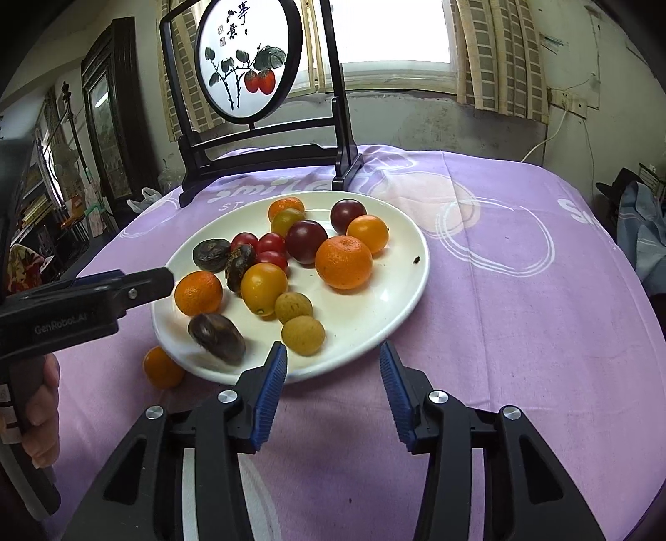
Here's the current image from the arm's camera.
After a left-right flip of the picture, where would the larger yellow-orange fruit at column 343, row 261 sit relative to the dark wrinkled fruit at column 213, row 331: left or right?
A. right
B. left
B
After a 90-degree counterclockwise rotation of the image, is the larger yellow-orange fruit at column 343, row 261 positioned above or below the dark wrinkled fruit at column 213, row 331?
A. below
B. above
B
